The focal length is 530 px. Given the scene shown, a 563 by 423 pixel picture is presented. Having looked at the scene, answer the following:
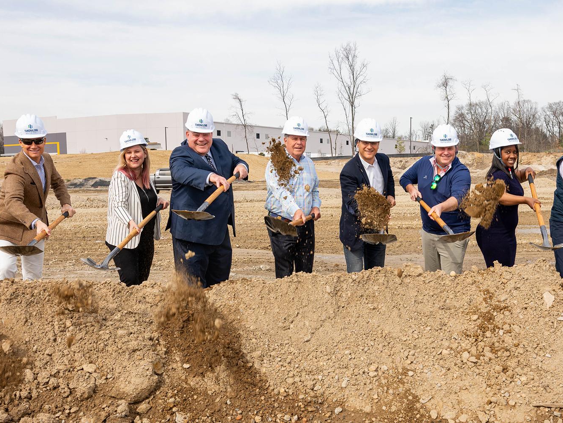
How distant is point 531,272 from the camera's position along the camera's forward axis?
3.93m

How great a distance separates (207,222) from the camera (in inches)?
163

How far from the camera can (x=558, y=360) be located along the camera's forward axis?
3370 millimetres

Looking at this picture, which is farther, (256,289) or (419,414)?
(256,289)

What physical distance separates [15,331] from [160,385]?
1050mm

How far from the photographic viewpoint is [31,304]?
3.76 meters

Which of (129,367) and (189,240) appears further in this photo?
(189,240)

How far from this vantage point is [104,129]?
63380 millimetres

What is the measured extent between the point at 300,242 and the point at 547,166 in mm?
34959

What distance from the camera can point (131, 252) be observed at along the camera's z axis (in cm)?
452

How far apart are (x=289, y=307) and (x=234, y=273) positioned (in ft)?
13.0

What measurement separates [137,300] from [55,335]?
24.6 inches

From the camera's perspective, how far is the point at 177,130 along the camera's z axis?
201ft

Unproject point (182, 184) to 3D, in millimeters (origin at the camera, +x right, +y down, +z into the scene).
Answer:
(-780, -212, 4234)

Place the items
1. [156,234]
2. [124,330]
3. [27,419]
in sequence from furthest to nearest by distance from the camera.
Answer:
[156,234]
[124,330]
[27,419]

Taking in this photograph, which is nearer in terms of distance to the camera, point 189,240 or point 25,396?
point 25,396

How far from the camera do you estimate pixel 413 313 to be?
12.8ft

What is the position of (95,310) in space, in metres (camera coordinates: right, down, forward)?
(-1.31, 0.70, 3.83)

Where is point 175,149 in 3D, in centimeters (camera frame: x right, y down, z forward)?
(-82, -48, 413)

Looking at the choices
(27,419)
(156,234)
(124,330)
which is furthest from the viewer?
(156,234)

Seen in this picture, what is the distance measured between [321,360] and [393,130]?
73.2m

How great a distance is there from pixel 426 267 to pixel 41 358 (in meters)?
3.26

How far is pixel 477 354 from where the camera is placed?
3.51m
